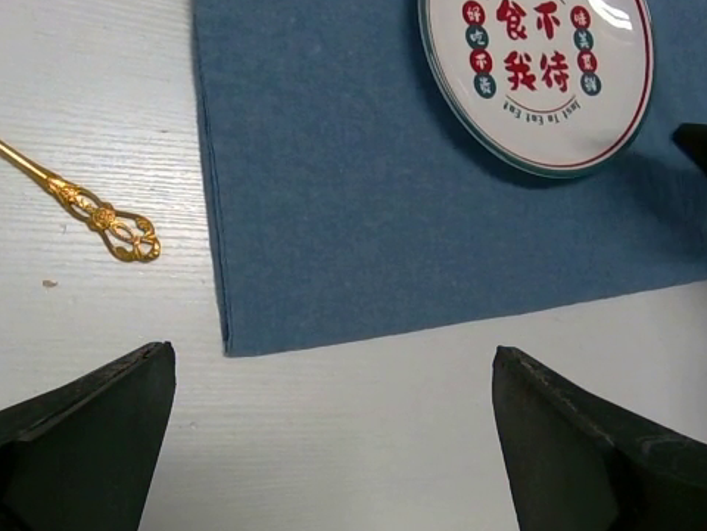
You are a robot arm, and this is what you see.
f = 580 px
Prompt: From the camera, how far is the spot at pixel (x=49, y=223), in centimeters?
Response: around 29.6 cm

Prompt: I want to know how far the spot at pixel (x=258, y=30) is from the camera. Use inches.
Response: around 13.6 in

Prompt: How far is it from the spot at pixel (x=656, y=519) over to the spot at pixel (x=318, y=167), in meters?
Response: around 0.304 m

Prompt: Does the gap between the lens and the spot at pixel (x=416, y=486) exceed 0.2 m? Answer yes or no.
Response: yes

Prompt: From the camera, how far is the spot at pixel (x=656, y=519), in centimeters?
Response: around 6.8 cm

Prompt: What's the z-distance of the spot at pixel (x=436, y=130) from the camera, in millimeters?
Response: around 385 mm

